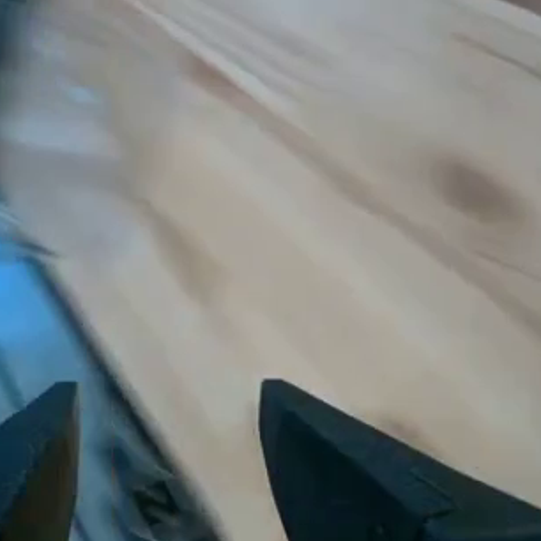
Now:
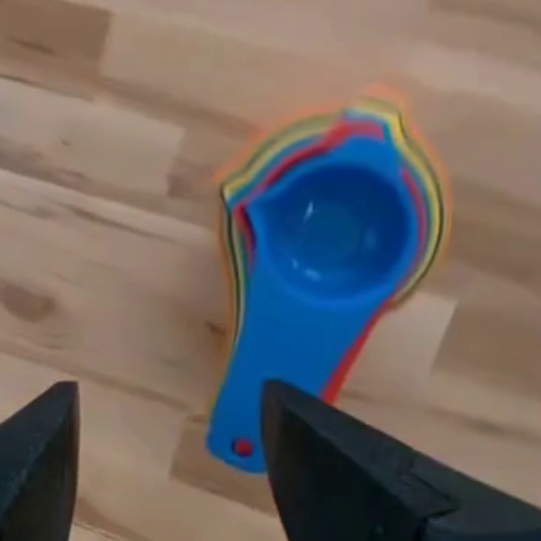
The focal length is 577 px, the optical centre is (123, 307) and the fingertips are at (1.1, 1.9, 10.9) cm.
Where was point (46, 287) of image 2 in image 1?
[520, 184]
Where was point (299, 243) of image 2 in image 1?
out of view
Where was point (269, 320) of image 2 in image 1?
out of view
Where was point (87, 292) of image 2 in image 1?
out of view
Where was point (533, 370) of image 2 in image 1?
out of view
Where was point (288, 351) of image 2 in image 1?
out of view
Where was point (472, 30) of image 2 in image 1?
out of view
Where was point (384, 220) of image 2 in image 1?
out of view
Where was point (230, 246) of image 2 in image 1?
out of view
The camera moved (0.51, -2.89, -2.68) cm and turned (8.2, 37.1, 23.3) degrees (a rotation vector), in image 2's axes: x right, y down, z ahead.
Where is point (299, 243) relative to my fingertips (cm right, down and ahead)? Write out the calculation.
Match in image 1: out of view, so can't triangulate
Depth ≈ 21.4 cm
Right of the camera = (x - centre x) × depth / focal length = (299 - 123) × 21.4 / 577 = 6.5 cm
Down from the camera = (y - centre y) × depth / focal length = (243 - 307) × 21.4 / 577 = -2.4 cm
Offset = (right, down, depth) - fingertips = (6.5, -2.4, 21.4) - (1.1, 1.9, 10.9) = (5.4, -4.3, 10.5) cm
Between the fingers? no
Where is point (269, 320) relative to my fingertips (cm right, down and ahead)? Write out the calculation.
Match in image 1: out of view, so can't triangulate
Depth ≈ 21.2 cm
Right of the camera = (x - centre x) × depth / focal length = (269 - 123) × 21.2 / 577 = 5.4 cm
Down from the camera = (y - centre y) × depth / focal length = (320 - 307) × 21.2 / 577 = 0.5 cm
Offset = (right, down, depth) - fingertips = (5.4, 0.5, 21.2) - (1.1, 1.9, 10.9) = (4.3, -1.4, 10.3) cm
Between the fingers? no
